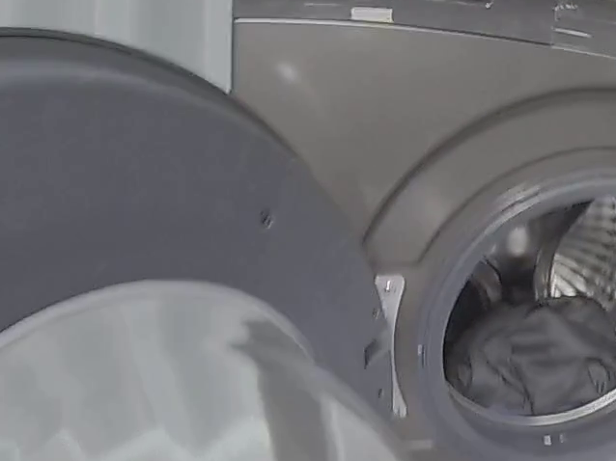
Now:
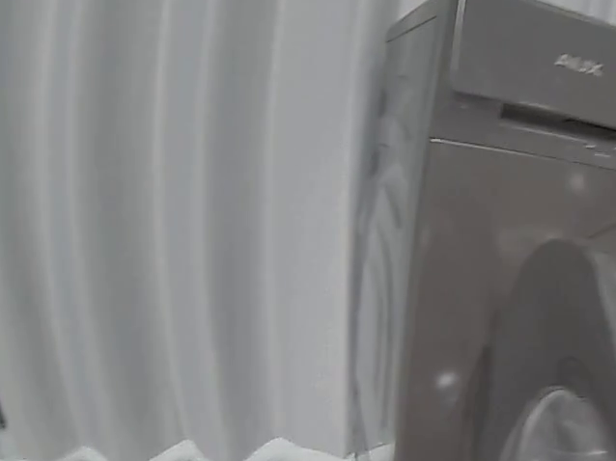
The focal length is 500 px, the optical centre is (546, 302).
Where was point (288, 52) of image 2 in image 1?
[213, 7]
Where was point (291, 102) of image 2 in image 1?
[220, 59]
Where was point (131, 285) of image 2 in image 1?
hidden
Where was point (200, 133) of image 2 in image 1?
hidden
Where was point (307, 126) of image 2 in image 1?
hidden
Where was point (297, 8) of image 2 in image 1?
out of view
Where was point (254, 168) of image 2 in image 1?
hidden
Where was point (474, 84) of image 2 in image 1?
out of view
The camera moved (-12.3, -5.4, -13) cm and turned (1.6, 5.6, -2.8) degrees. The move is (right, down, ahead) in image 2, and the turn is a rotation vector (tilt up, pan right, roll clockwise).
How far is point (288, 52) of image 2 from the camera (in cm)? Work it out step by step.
Match in image 1: (213, 7)
Lens distortion: too large to triangulate
Depth by eye ≈ 68.2 cm
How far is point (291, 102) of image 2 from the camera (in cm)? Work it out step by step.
Match in image 1: (220, 59)
Lens distortion: too large to triangulate
Depth by eye ≈ 71.4 cm
